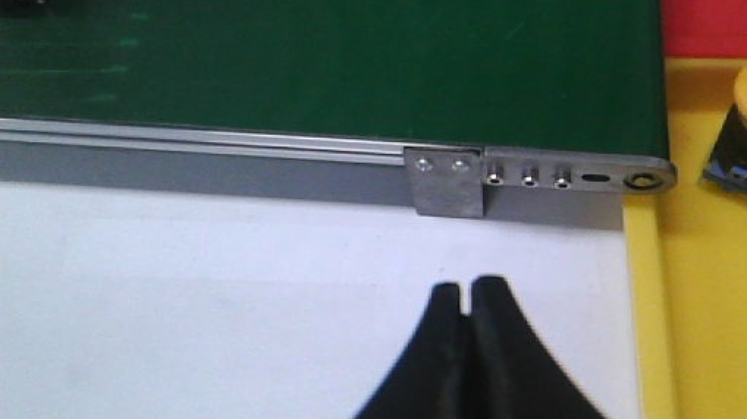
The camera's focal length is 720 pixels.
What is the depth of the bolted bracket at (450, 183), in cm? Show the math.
True size ~ 3.2 cm
Endpoints: (411, 183), (480, 183)
Size in pixels = 480 - 411 = 69 px
Depth = focal length * true size / size in pixels = 720 * 3.2 / 69 = 33.4 cm
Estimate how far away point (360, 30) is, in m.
0.336
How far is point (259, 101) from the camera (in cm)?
31.8
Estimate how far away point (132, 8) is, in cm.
34.5
